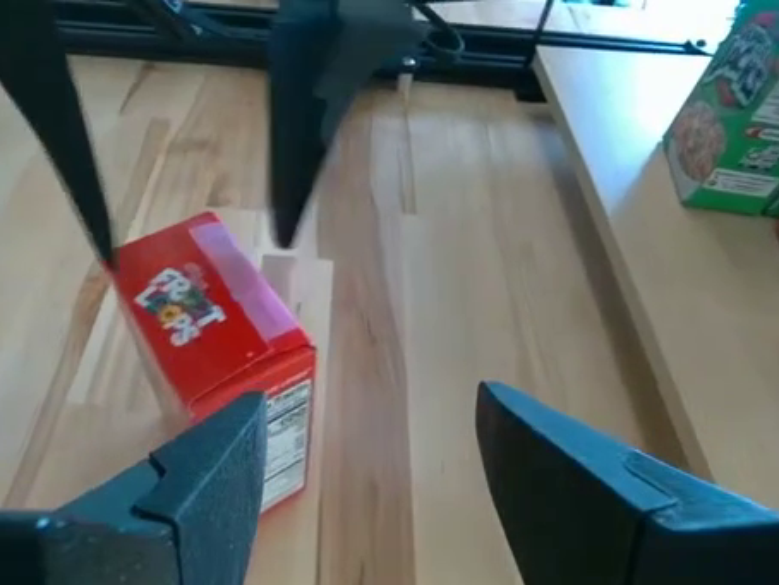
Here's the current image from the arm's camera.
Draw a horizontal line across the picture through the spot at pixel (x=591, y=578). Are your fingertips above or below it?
Above
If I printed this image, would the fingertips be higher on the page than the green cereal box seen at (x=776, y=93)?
No
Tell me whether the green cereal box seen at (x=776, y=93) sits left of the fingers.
No
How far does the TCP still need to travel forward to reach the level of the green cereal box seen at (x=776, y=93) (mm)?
198
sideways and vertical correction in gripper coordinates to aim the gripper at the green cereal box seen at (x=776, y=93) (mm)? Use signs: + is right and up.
(213, 60)
